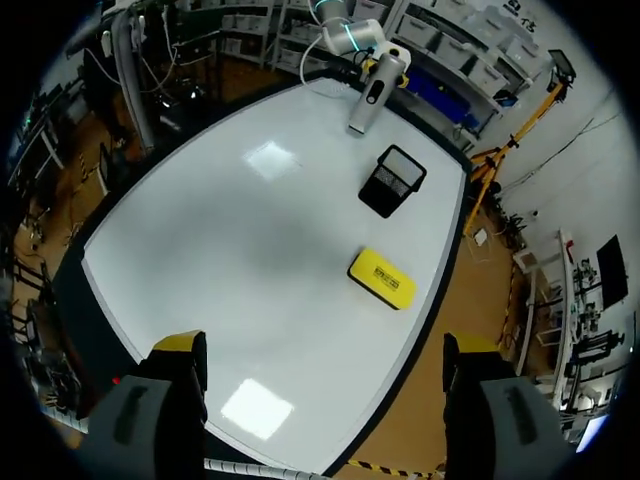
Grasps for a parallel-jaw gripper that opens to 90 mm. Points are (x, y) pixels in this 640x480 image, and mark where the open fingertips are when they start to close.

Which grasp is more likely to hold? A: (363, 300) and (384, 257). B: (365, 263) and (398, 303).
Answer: A

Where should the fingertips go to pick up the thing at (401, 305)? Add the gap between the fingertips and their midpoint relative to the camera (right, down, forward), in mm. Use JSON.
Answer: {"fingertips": [[361, 300], [396, 265]], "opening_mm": 90, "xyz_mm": [87, 59, 323]}

